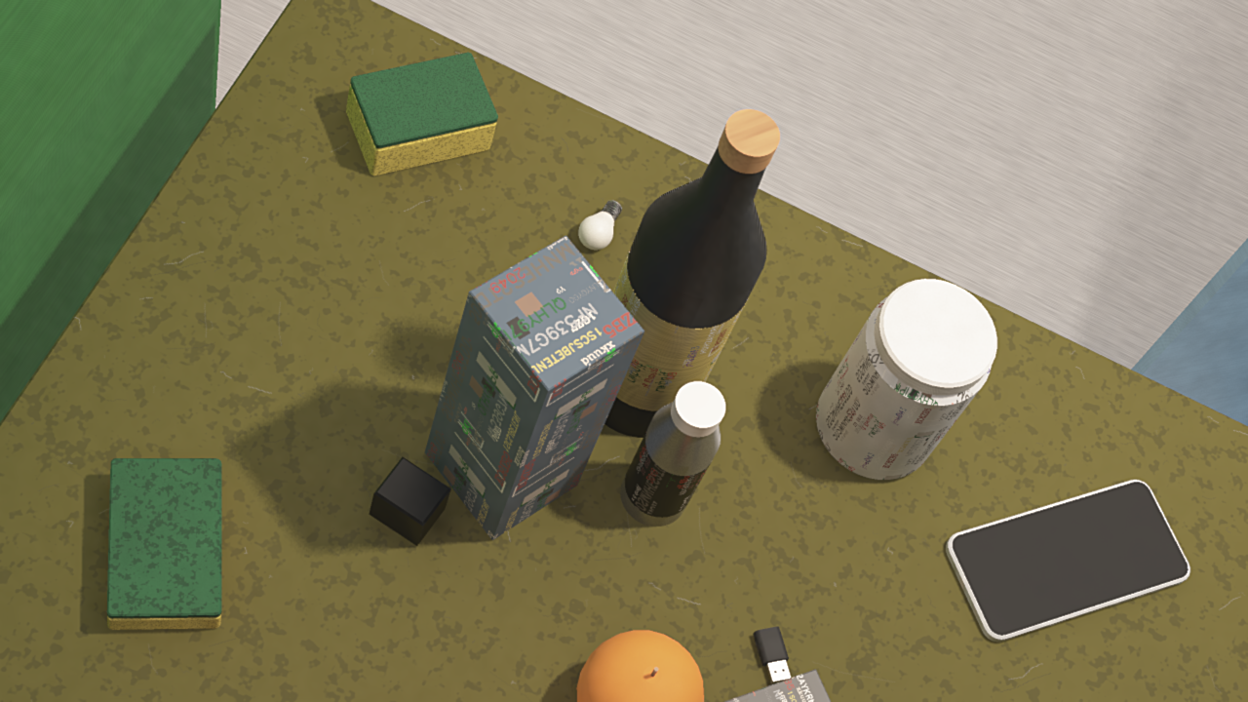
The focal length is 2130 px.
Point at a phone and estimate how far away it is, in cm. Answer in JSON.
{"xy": [1067, 560], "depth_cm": 138.9}
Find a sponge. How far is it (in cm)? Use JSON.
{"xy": [165, 544], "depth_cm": 125.4}
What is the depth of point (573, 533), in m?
1.34
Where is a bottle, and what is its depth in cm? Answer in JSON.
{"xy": [674, 455], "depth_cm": 126.6}
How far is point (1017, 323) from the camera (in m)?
1.48
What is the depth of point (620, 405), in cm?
134.7
